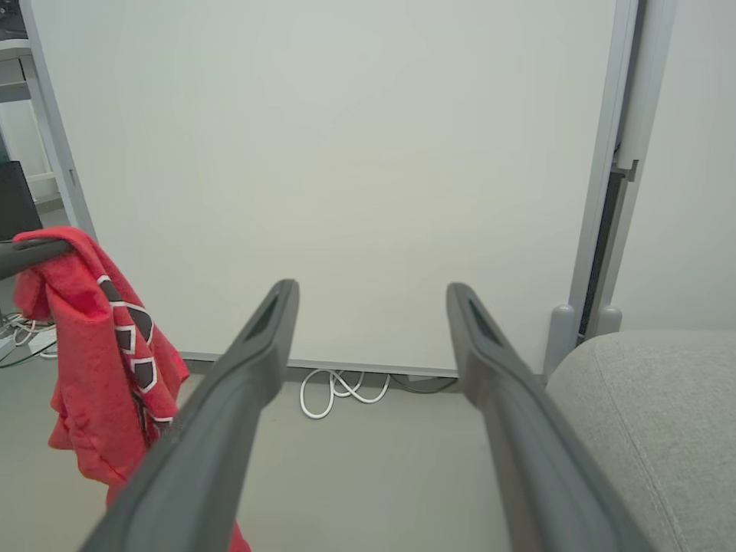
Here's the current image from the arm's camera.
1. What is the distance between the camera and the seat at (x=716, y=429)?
10.7 in
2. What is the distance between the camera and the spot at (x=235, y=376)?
2.9 in
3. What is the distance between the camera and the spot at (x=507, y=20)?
20.7 in
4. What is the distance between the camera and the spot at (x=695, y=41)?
19.3 in
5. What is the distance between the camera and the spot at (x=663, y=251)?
24.4 in
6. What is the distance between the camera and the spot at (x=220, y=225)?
29.3 in
